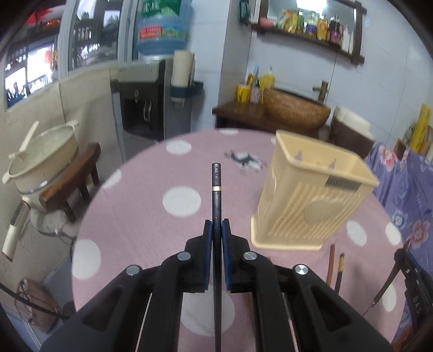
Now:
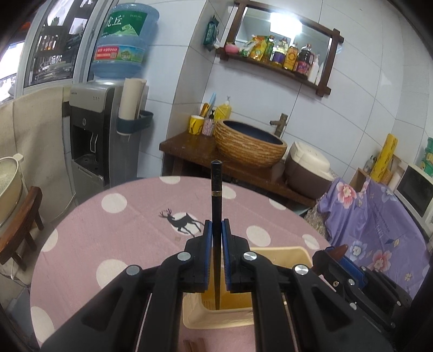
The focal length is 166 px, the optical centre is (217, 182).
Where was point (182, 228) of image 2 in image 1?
[245, 163]
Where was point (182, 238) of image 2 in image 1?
[247, 172]
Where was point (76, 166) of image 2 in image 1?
[128, 137]
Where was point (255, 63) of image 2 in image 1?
[290, 35]
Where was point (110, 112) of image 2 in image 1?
[163, 82]
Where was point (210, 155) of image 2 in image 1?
[262, 116]
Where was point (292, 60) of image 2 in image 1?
[324, 30]
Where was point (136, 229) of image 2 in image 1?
[203, 164]
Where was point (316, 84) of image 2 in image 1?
[349, 52]
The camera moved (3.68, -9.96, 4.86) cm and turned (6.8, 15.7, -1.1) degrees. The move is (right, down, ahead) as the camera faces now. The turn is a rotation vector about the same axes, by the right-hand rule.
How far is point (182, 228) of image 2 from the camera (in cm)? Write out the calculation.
In image 1: (245, 163)
Lens distortion: small
Corrected for the turn = (245, 163) rotated by (-6.8, -15.7, 1.1) degrees = (199, 183)
Parallax in y = 183 - 228 = -45 px
Pixels from centre = 183 - 182 = 1 px
Depth = (focal length · move down - pixels from centre · move ahead) / parallax = (166 · (-9.96) - 1 · 4.86) / (-45) = (-1653.36 - 4.86) / (-45) = -1658.22 / (-45) = 36.8 cm
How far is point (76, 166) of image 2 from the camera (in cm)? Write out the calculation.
In image 1: (128, 137)
Lens distortion: too large to triangulate
Depth ≈ 66.1 cm
